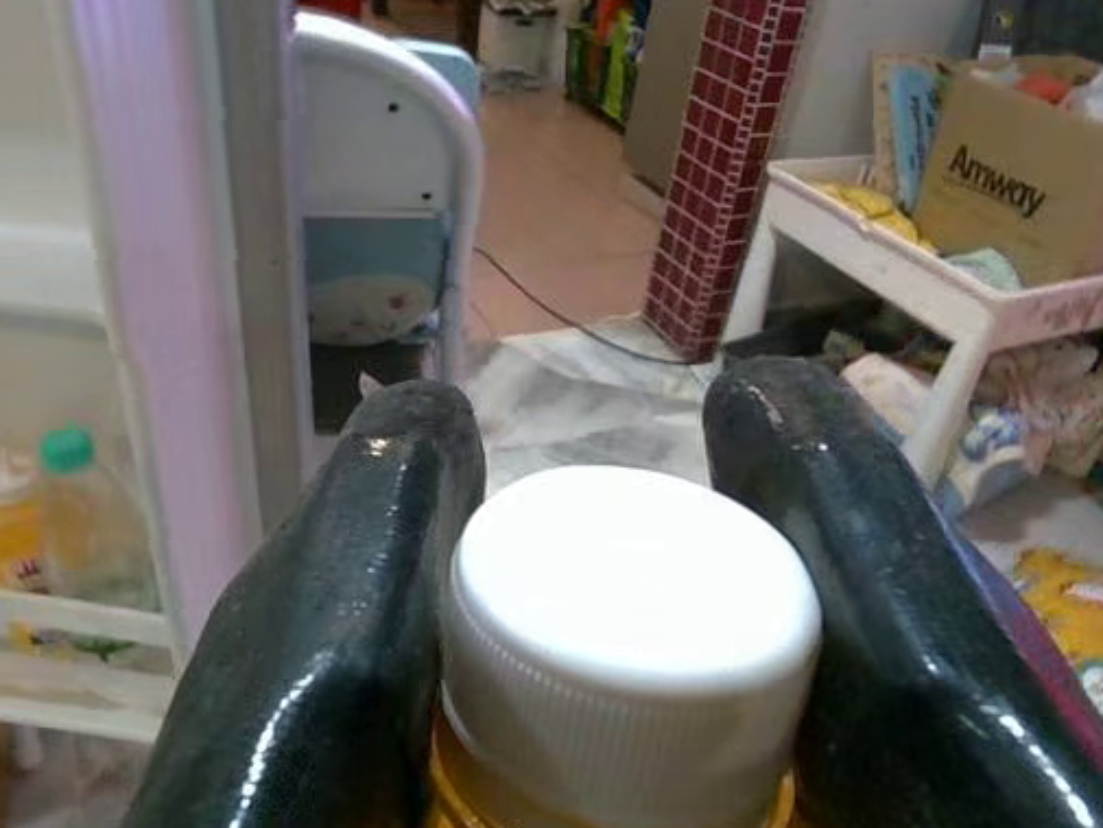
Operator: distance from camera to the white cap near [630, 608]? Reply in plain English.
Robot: The distance between the camera and the white cap near [630, 608] comes out to 63 millimeters.
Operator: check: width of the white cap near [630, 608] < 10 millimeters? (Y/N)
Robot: N.
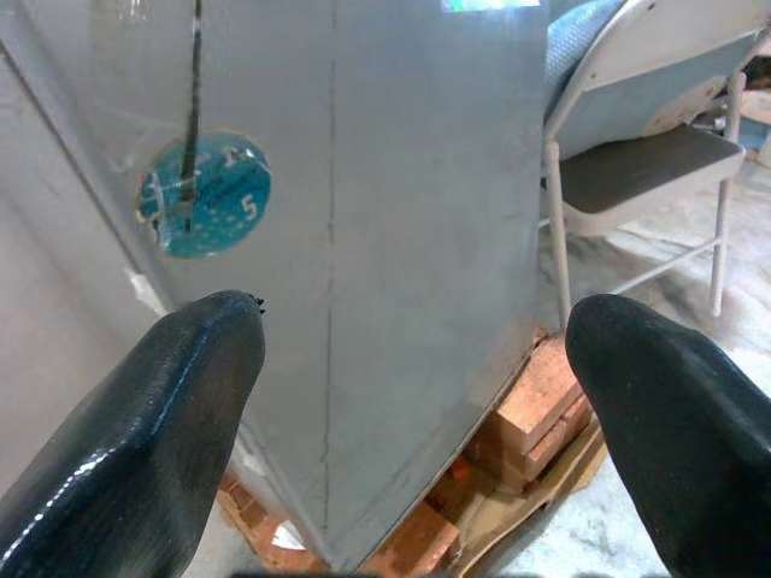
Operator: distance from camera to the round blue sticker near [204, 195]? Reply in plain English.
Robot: The distance between the camera and the round blue sticker near [204, 195] comes out to 268 millimeters.
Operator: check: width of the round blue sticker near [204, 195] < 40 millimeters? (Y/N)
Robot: N.
